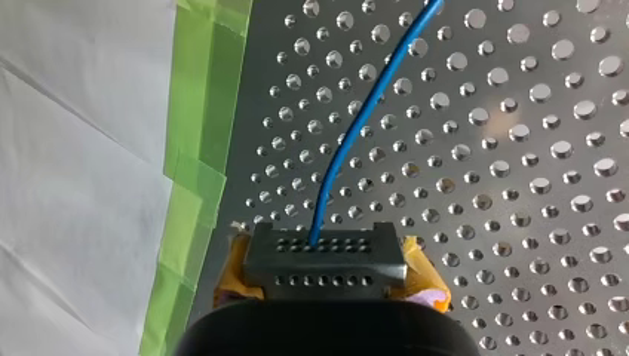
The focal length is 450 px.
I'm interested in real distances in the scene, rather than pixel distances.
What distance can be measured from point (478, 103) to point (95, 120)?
0.28 m

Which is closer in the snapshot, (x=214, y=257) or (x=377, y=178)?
(x=377, y=178)

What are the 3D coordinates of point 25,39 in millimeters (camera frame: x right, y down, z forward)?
(-224, -117, 344)

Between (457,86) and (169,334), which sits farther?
(169,334)

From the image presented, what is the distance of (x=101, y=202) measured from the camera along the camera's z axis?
37.9 cm

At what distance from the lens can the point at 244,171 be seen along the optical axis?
0.963 feet

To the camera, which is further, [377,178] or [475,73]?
[377,178]

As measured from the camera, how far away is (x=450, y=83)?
0.716 ft

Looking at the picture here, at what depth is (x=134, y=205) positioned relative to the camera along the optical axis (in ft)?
1.18

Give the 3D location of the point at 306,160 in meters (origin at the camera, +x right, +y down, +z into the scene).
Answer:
(-0.006, -0.018, 0.270)

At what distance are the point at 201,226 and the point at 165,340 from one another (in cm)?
14.2

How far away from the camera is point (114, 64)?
30.9cm

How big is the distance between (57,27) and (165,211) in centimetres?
15.2

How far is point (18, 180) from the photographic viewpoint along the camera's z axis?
435 millimetres

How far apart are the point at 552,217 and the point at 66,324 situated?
0.50m

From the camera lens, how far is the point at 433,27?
0.696ft

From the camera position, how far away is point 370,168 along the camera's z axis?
0.832ft
